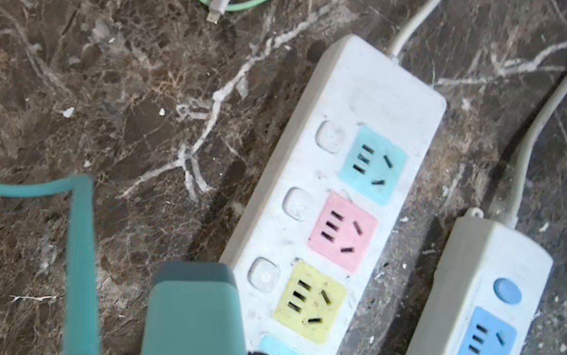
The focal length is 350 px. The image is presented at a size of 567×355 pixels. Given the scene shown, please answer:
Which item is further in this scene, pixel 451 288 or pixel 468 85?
pixel 468 85

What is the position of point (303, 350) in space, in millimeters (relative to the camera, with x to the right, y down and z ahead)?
(8, 90, 209)

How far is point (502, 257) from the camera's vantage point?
0.265 meters

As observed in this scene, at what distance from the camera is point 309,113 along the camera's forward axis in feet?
0.707

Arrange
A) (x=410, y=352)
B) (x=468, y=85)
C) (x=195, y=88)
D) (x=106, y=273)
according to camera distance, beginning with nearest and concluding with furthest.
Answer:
(x=106, y=273), (x=195, y=88), (x=410, y=352), (x=468, y=85)

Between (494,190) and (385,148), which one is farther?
(494,190)

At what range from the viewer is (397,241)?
0.272 metres

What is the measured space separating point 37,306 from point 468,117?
31.5cm

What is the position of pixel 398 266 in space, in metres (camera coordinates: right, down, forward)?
(0.073, 0.056, 0.271)

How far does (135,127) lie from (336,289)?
0.148m

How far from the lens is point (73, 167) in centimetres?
18.7

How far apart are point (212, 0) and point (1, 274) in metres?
0.201

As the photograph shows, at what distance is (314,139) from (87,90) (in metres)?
0.138

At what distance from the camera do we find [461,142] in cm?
29.6

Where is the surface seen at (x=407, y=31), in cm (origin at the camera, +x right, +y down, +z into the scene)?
(7.6, -9.0, 26.0)

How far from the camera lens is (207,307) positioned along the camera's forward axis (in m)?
0.093

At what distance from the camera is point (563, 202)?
0.329m

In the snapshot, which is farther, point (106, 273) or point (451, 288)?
point (451, 288)

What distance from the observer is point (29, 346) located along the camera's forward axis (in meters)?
0.175

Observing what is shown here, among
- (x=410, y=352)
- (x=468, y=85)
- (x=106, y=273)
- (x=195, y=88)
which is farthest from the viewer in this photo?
(x=468, y=85)

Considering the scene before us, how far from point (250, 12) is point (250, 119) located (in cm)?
6.7

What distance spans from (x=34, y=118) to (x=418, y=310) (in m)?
0.278

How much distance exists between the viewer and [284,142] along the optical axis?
221 mm
